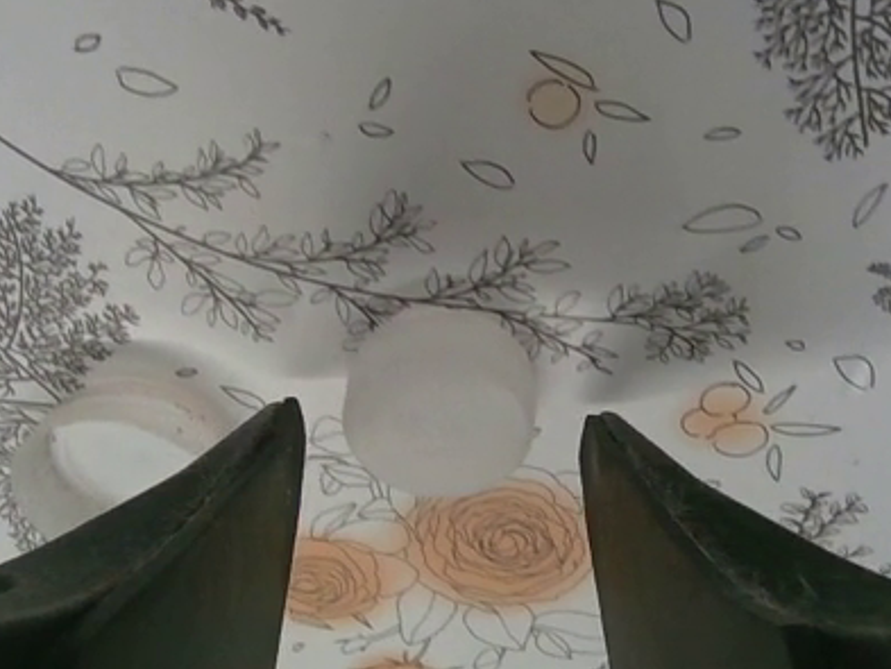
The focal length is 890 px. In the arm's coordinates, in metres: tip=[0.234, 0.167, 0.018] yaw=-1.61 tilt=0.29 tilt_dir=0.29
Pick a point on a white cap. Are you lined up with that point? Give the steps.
White cap: pixel (438, 388)
Spot straight below the gripper: (440, 426)
Offset right in the picture ≈ 0.001 m
Offset up in the picture ≈ 0.011 m
Picture right, in the arm's axes = (cos(yaw), sin(yaw)) = (cos(-1.61), sin(-1.61)) = (-0.039, -0.999)
Picture up, in the arm's axes = (-sin(yaw), cos(yaw)) = (0.999, -0.039)
Move = offset right × picture right + offset up × picture up = 0.001 × (-0.039, -0.999) + 0.011 × (0.999, -0.039) = (0.011, -0.001) m
Goal = tip + move = (0.234, 0.167) + (0.011, -0.001) = (0.245, 0.166) m
Length of the move = √(0.011² + (-0.001)²) = 0.011 m
Lined up (within 0.02 m)? 0.011 < 0.02, so yes
